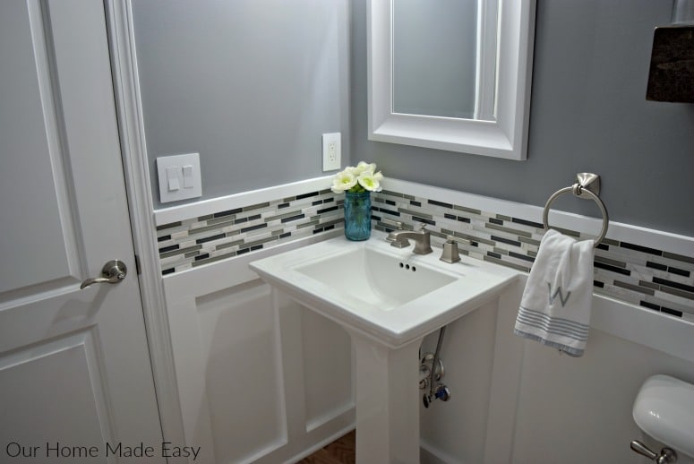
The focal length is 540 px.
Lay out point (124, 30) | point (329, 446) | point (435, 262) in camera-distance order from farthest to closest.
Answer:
point (329, 446), point (435, 262), point (124, 30)

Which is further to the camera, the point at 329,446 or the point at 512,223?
the point at 329,446

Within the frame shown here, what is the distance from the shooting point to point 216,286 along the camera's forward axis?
1645 millimetres

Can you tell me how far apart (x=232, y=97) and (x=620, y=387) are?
4.24ft

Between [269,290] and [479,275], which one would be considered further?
[269,290]

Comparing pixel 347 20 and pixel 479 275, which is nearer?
pixel 479 275

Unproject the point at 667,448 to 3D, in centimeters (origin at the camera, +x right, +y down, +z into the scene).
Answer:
(68, 46, 115)

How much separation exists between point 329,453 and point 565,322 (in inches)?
44.9

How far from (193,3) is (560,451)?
1581mm

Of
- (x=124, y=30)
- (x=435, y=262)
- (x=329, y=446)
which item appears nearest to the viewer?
(x=124, y=30)

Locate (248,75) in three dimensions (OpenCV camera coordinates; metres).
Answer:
(-0.29, -0.46, 1.59)

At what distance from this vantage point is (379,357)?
1.41m

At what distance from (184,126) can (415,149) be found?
0.71 m

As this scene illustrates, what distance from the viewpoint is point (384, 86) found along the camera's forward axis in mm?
1762

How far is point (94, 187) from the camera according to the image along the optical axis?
1356mm

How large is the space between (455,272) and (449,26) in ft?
2.33

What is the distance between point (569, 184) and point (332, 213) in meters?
0.83

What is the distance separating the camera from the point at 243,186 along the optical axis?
5.41 ft

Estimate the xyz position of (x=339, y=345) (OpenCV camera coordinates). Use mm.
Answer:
(-27, 429, 2049)

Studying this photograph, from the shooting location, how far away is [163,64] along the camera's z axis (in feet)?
4.63

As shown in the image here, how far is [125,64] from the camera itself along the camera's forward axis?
133 centimetres

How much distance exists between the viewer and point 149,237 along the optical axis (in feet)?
4.80

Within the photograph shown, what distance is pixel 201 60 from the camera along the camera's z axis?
1.48 m
